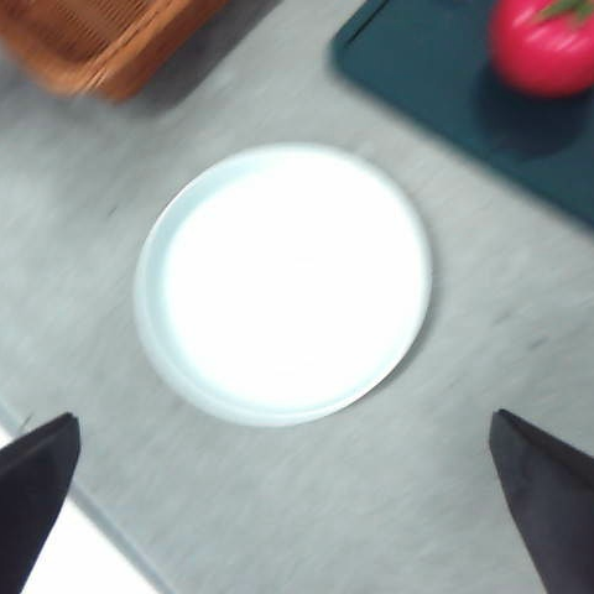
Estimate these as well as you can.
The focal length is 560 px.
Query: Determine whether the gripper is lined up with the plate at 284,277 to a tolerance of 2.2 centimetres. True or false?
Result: false
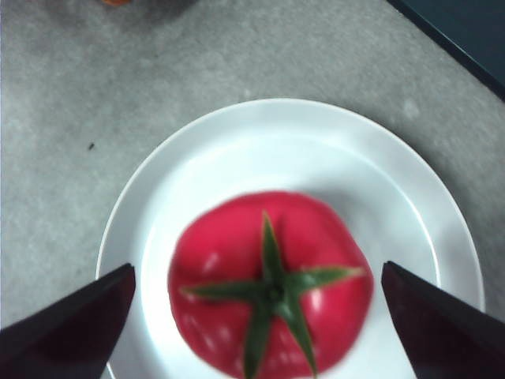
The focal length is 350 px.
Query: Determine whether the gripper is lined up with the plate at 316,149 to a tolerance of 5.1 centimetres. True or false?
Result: true
